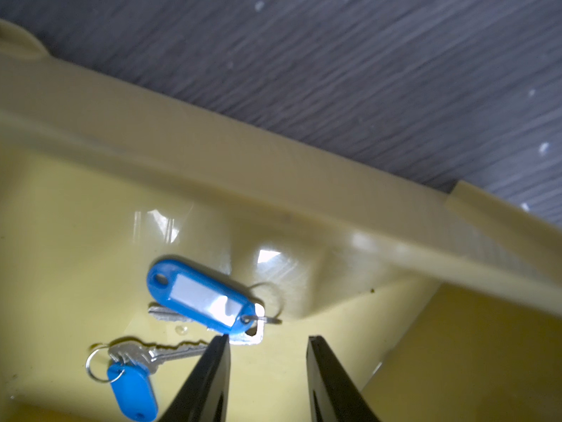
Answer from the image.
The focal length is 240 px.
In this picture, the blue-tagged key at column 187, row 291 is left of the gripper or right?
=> left
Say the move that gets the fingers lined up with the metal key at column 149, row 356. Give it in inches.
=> left by 2.6, down by 1.2
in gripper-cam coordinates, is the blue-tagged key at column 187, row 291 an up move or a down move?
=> up
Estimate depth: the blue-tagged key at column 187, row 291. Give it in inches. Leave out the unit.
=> 4.0
